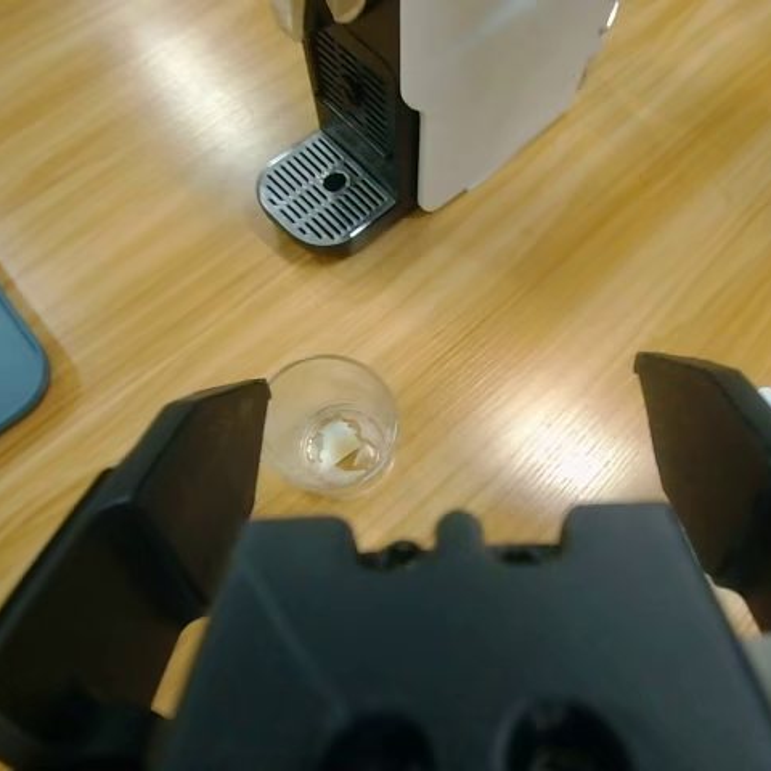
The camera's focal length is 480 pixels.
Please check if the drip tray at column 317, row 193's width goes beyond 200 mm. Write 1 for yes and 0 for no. 0
